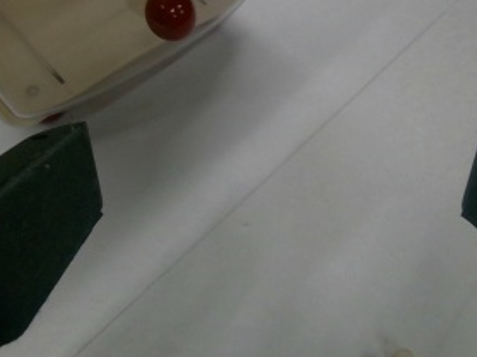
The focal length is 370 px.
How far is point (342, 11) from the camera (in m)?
0.21
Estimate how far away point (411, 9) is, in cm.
22.0
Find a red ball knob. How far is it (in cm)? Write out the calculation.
Pixel: (170, 4)
Edge pixels: (146, 13), (194, 13)
Span in the image = 194 - 146 = 48 px
Real span ≈ 1.6 cm
Distance = focal length × real span / span in the image = 370 × 1.6 / 48 = 12.3 cm
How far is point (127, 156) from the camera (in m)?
0.16
